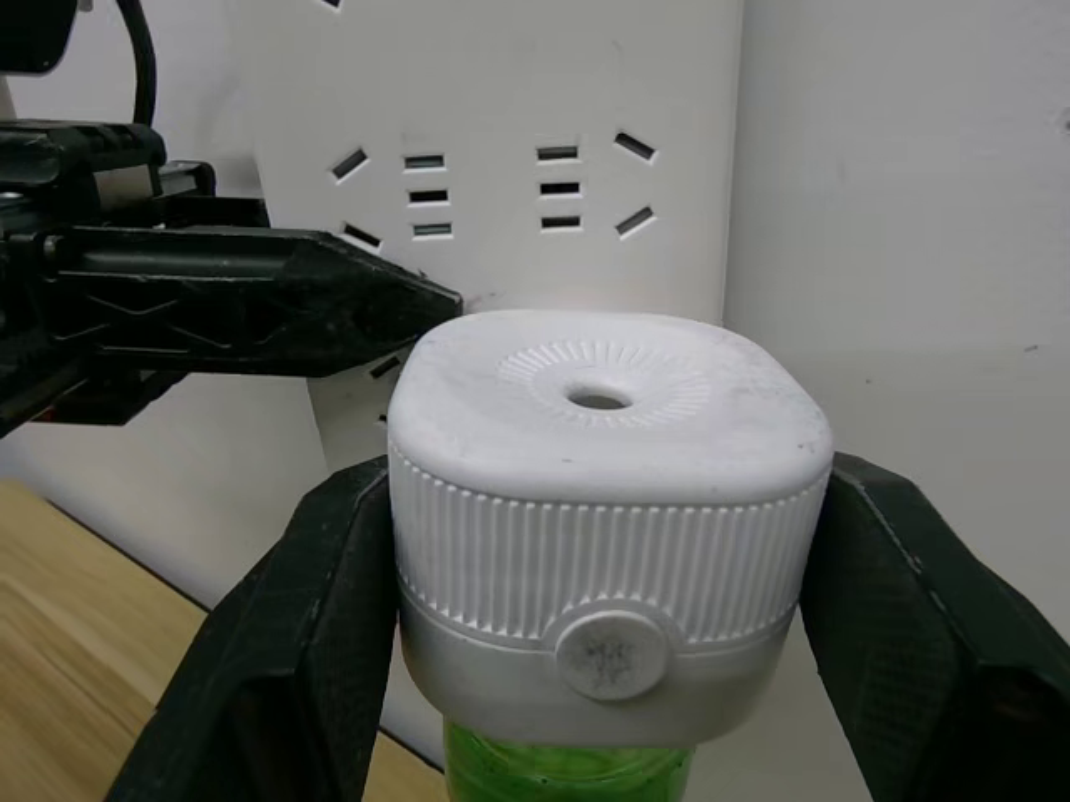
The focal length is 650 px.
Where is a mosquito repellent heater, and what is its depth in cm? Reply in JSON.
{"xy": [609, 503], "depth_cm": 6.8}
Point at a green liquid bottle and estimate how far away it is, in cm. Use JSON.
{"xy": [570, 771], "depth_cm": 9.2}
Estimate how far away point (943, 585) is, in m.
0.064
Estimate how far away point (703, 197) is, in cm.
11.9
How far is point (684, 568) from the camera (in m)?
0.070
